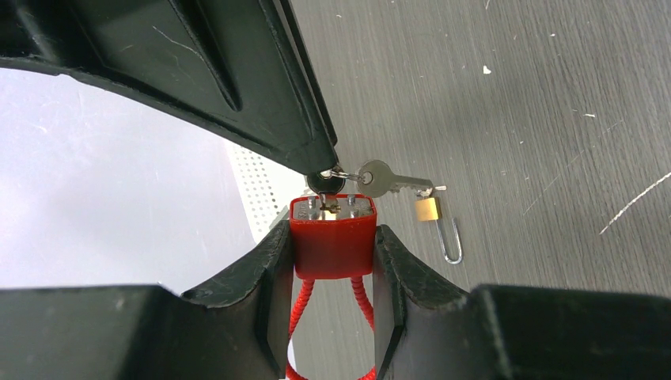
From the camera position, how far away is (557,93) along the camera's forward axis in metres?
0.296

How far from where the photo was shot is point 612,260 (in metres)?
0.274

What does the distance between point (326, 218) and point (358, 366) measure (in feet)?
1.625

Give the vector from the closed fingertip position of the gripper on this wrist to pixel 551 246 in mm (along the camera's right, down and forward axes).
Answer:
(199, 32, 159)

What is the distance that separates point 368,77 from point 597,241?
33.1cm

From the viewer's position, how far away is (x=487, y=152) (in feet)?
1.152

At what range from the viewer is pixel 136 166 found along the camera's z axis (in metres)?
0.626

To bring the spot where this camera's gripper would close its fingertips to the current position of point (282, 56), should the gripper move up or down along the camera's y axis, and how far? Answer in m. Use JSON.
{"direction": "up", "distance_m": 0.057}

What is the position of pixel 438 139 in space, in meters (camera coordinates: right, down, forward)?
(0.120, -0.061, 0.396)

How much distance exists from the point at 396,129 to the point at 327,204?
1.107 feet

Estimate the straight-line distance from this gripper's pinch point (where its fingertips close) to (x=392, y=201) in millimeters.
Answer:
320

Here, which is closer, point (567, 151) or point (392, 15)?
point (567, 151)

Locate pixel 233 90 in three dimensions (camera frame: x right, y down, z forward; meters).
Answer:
(-0.031, -0.031, 0.103)

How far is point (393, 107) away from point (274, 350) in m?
0.397

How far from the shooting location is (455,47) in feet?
1.217

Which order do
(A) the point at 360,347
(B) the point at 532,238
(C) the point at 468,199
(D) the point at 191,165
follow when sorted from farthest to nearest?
(D) the point at 191,165 → (A) the point at 360,347 → (C) the point at 468,199 → (B) the point at 532,238

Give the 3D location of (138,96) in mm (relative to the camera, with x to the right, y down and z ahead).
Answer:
(-58, -28, 100)

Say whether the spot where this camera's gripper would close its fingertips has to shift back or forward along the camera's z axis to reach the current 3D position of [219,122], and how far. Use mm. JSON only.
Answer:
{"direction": "back", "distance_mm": 42}

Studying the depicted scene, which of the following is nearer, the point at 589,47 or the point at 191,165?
the point at 589,47

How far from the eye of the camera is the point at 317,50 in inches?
22.46

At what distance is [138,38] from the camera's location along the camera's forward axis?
3.79 inches

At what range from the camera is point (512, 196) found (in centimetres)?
33.3

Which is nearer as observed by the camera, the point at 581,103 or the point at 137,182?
the point at 581,103

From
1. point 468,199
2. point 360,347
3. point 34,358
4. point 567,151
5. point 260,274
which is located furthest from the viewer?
point 360,347

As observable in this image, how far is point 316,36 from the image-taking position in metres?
0.571

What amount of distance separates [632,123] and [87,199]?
722mm
